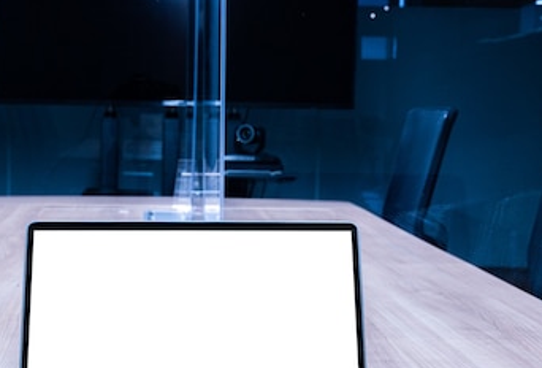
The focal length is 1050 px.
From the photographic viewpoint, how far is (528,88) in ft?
8.08

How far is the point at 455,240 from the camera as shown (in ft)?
6.98

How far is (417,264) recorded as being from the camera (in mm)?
1731

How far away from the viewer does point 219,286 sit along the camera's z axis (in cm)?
82

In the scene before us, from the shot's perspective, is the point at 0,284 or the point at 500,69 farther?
the point at 500,69

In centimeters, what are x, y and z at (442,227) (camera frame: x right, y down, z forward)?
(39, 10, 241)

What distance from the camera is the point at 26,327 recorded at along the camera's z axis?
2.57ft

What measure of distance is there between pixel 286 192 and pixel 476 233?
3.55 ft

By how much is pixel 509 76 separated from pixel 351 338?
1.85 m

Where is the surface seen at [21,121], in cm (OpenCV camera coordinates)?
(-98, -25, 410)

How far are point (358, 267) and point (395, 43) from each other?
2.07 meters

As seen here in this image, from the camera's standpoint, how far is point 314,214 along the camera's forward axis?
246 centimetres

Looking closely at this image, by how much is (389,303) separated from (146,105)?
2675mm

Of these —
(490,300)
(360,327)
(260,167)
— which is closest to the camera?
(360,327)

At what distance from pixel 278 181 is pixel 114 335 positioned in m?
2.43

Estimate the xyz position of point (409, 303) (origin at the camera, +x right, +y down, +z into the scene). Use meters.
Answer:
(0.18, 0.16, 1.39)

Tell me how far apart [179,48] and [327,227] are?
2.47 meters

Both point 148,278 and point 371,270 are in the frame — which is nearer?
point 148,278

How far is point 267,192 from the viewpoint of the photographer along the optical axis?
323 cm

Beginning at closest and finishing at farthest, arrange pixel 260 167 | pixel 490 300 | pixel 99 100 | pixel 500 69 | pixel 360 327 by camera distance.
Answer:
pixel 360 327
pixel 490 300
pixel 500 69
pixel 260 167
pixel 99 100

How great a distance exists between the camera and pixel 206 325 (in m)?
0.81

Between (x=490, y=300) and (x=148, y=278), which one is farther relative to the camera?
(x=490, y=300)

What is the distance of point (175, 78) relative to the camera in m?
3.43
